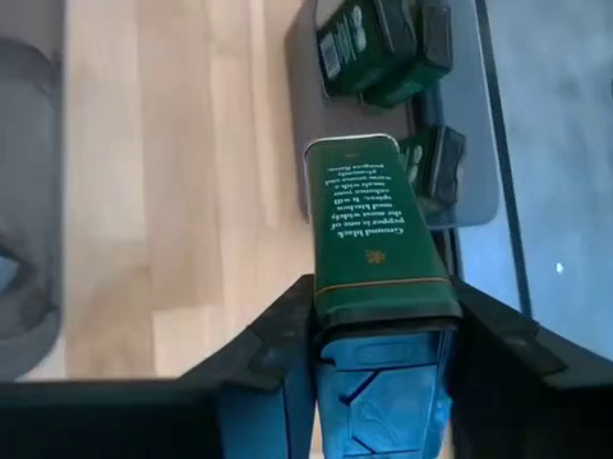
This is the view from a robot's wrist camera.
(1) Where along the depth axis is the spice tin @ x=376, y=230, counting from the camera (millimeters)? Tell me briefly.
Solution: Around 102 mm.
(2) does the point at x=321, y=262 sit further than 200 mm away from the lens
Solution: no
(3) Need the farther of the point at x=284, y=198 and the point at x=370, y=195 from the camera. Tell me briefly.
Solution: The point at x=284, y=198.
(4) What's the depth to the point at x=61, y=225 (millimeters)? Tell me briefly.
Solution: I'd estimate 257 mm.
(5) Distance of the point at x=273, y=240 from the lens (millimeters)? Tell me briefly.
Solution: It's about 315 mm away.
